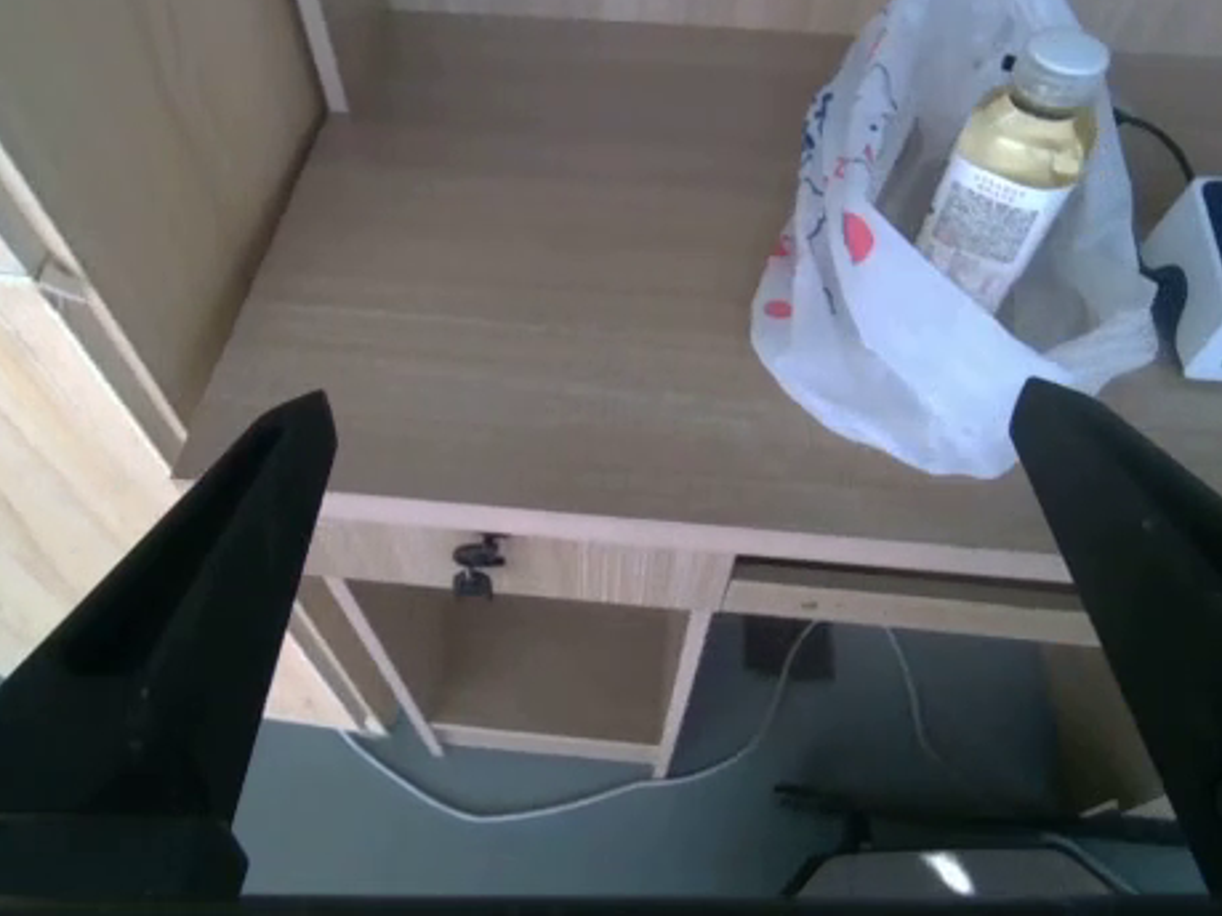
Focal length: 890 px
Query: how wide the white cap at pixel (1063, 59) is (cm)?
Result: 3.5 cm.
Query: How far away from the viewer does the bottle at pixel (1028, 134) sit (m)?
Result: 0.415 m.
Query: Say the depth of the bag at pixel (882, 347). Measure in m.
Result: 0.445 m.
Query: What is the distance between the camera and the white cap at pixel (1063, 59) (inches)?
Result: 15.5 in.
